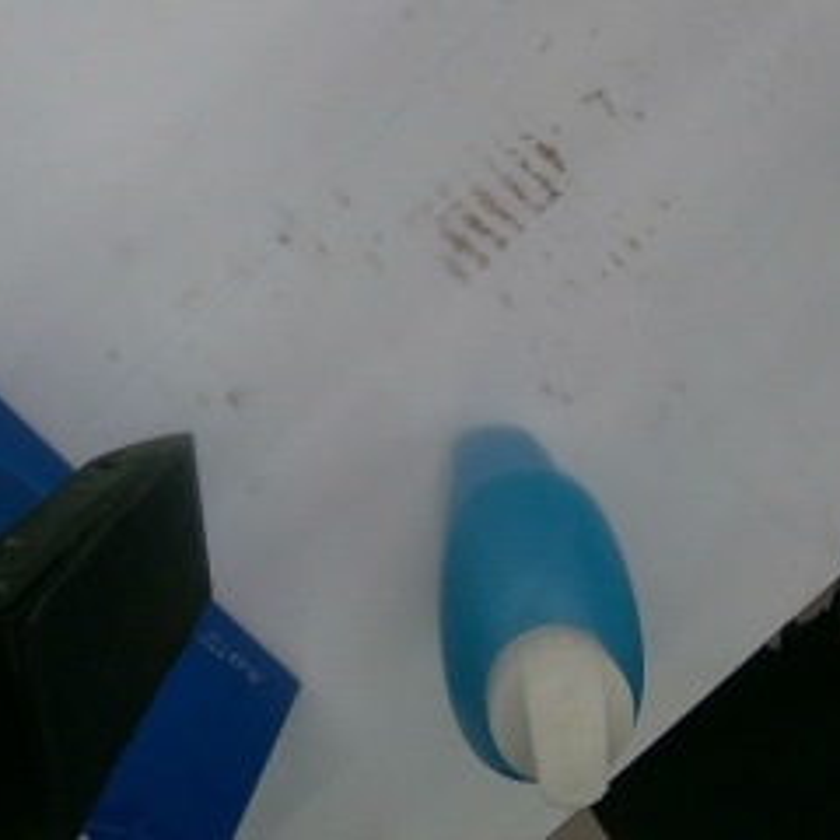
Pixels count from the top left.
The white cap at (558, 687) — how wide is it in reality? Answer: about 32 millimetres
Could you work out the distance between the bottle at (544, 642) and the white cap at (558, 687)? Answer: about 12 millimetres
